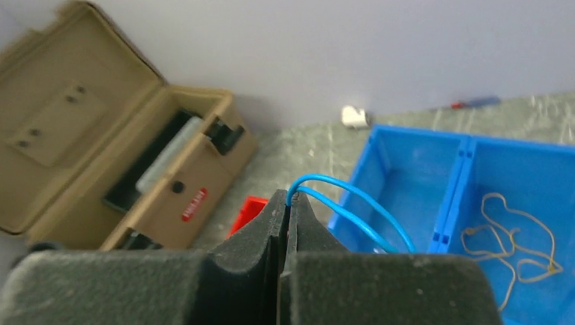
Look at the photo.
The surface at 142,189 or the surface at 197,107, farther from camera? Probably the surface at 197,107.
Camera-to-surface at 420,269 range? The camera is 1.2 in from the surface at 420,269.
distance from camera to the surface at 58,201? It's roughly 26.8 in from the lens.
Estimate depth: the surface at 256,128. I'd estimate 33.8 in.
Estimate the distance from the camera to the surface at 508,238. Maybe 18.0 in.
How much distance lies between the surface at 142,189 and the surface at 58,201, point to point? About 7.1 in.
